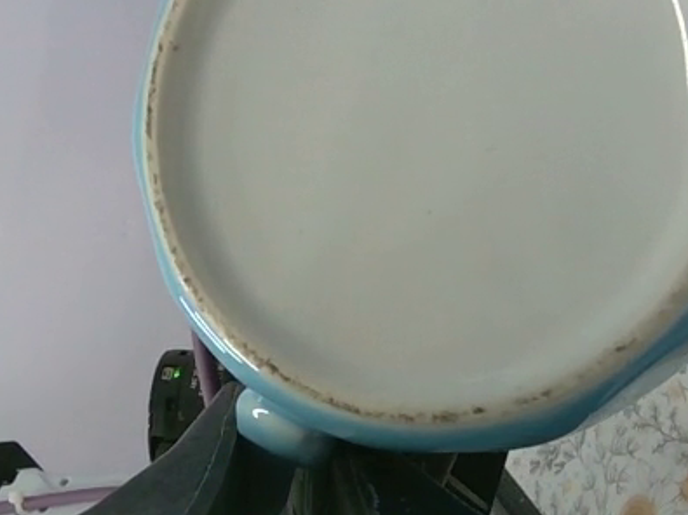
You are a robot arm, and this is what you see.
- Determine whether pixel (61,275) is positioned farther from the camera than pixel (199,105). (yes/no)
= Yes.
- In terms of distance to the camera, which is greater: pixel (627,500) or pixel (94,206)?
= pixel (94,206)
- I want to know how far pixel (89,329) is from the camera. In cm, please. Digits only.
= 73.4
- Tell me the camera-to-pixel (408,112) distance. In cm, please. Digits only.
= 9.7
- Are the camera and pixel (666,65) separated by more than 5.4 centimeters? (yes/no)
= Yes.
